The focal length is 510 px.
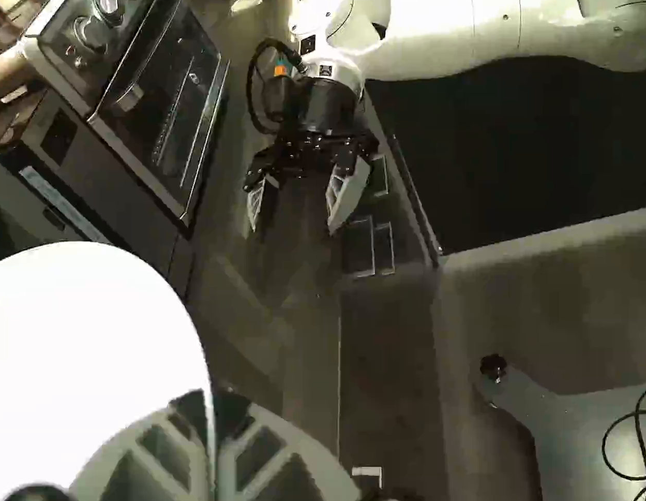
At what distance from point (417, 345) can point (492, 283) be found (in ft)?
0.924

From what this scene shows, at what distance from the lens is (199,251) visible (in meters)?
0.690

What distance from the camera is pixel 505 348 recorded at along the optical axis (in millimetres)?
1354

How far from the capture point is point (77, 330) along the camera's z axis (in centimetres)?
16.5

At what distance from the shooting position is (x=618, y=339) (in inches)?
50.11

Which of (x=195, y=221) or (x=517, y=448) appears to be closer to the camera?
(x=195, y=221)

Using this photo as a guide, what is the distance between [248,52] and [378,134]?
33.7cm

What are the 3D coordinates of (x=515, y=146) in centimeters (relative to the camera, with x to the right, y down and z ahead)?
(45.0, -23.9, 122.4)

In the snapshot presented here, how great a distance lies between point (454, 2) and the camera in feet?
1.755

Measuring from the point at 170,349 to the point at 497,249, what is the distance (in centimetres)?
149.4

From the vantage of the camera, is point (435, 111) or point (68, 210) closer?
point (68, 210)

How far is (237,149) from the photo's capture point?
807 mm

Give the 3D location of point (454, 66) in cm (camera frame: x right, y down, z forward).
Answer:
(14.5, -19.7, 56.1)

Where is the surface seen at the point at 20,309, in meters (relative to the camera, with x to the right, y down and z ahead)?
(-0.112, 0.022, 0.171)

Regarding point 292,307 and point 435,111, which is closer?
point 292,307

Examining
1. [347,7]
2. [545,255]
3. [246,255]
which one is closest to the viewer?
[347,7]

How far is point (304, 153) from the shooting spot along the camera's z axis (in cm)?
53.1

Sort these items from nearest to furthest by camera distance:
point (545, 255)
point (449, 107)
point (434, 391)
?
1. point (449, 107)
2. point (434, 391)
3. point (545, 255)

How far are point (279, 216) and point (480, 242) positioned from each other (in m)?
0.971

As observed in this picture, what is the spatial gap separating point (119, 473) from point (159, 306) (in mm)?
71

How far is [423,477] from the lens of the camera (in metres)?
1.192

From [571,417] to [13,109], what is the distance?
1196 millimetres

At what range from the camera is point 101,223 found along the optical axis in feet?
1.681
